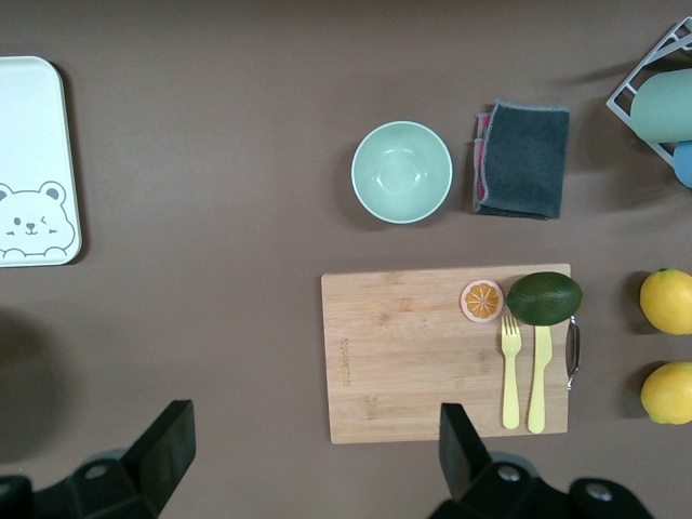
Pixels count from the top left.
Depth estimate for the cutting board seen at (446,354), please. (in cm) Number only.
56.5

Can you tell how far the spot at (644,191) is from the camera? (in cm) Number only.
55.0

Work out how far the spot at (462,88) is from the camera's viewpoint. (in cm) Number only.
53.9

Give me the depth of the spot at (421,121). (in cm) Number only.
54.4

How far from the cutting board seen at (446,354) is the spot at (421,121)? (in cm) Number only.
31.0

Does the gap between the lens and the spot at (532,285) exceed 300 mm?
Yes.

